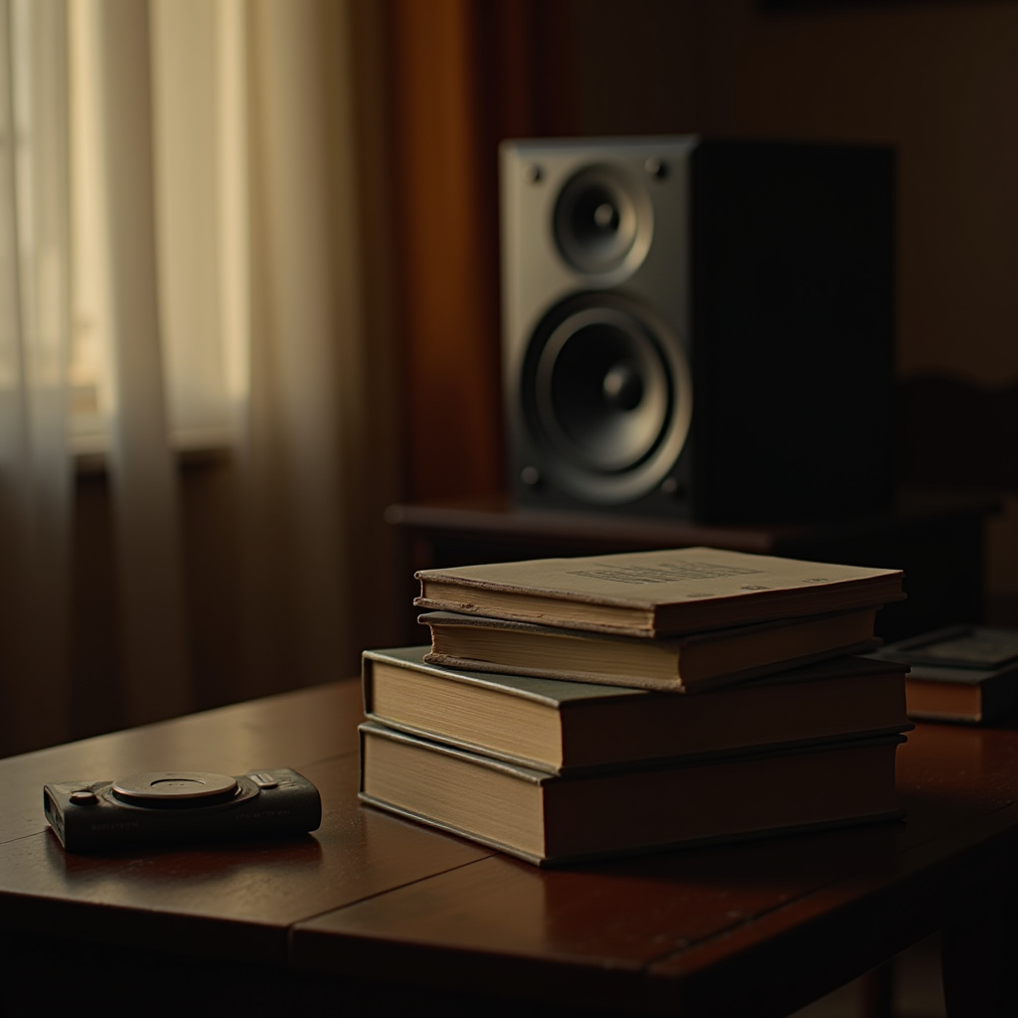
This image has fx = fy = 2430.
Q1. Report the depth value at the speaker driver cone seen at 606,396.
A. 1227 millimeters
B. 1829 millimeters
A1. B

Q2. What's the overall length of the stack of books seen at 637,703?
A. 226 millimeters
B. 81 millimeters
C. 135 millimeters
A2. A

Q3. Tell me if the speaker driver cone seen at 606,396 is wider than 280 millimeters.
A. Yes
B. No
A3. B

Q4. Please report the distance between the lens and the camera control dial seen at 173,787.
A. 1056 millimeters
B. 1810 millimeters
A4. A

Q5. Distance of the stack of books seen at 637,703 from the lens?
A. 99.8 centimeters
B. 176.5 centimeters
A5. A

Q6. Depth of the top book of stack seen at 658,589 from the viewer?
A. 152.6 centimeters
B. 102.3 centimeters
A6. B

